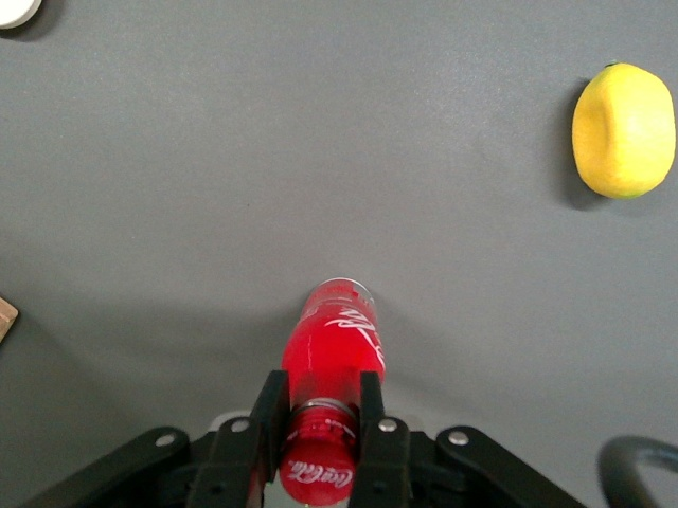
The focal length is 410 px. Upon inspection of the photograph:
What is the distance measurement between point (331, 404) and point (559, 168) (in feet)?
0.82

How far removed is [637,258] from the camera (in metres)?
0.30

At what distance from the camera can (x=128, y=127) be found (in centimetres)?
29.5

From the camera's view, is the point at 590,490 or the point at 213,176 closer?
the point at 213,176

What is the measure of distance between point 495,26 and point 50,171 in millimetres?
338

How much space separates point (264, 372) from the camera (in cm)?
31.5

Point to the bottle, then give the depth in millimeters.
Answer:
[337, 345], 175 millimeters

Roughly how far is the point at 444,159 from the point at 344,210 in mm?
80

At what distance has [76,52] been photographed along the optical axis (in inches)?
11.37

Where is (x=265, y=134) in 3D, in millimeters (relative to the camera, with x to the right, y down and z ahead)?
(-57, -86, 294)

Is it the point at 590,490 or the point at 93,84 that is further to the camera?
the point at 590,490

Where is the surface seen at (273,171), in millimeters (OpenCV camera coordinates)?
(-51, -60, 297)

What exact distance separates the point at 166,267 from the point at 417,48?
24.2cm

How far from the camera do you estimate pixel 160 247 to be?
1.001 feet

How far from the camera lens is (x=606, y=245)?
0.980ft

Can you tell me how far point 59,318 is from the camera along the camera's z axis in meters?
0.31

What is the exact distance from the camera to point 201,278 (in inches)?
12.10

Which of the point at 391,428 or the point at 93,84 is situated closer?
the point at 391,428
